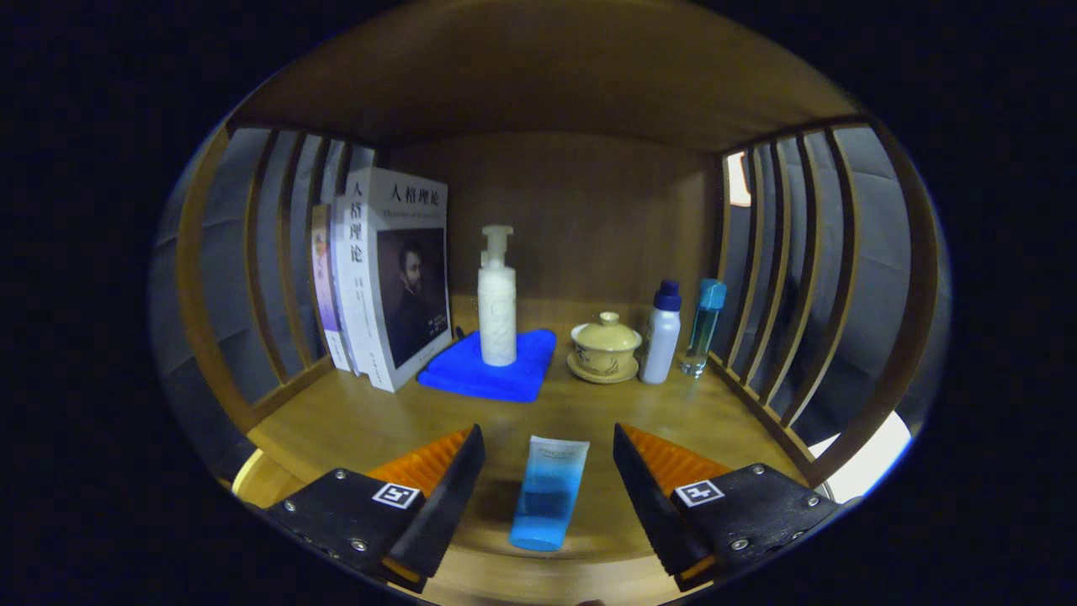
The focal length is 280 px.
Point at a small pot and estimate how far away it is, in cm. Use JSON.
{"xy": [607, 342], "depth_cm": 28.3}
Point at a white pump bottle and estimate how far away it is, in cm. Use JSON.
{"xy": [495, 274], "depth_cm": 28.6}
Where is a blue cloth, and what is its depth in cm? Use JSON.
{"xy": [458, 373], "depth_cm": 28.0}
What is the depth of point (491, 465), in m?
0.181
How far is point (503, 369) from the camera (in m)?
0.299
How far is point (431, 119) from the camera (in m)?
0.237
